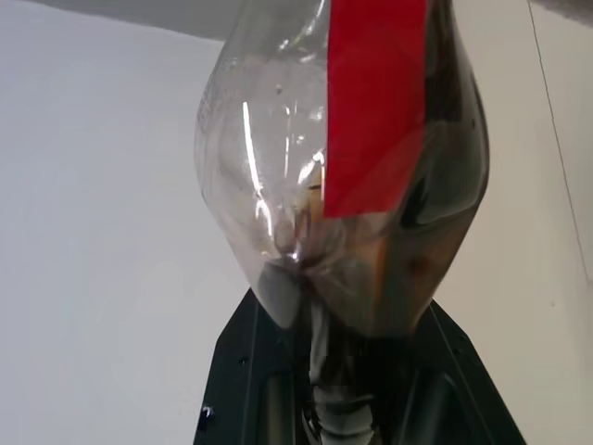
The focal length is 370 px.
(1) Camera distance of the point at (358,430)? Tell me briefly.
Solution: About 2.6 inches from the camera.
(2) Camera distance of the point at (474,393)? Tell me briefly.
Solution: About 2.4 inches from the camera.
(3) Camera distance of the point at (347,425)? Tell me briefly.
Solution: About 2.6 inches from the camera.
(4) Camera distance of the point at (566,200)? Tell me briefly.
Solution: About 11.1 inches from the camera.
